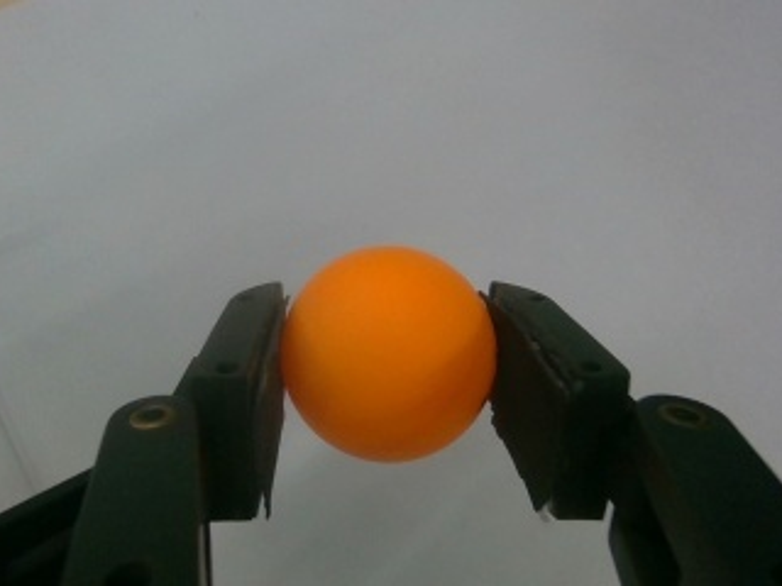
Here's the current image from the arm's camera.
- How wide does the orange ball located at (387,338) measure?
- 3.6cm
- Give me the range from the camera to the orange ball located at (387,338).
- 8.2cm
